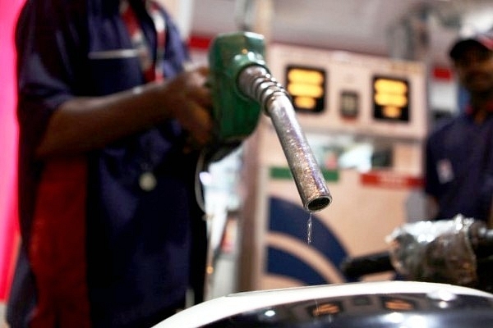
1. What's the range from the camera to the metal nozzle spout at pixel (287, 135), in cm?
101.7 centimeters
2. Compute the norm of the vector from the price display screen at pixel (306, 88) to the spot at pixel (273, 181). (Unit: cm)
48.3 centimeters
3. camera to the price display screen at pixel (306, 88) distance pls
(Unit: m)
3.419 meters
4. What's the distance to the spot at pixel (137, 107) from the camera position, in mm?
1407 millimeters
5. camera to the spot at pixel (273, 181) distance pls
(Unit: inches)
123.9 inches
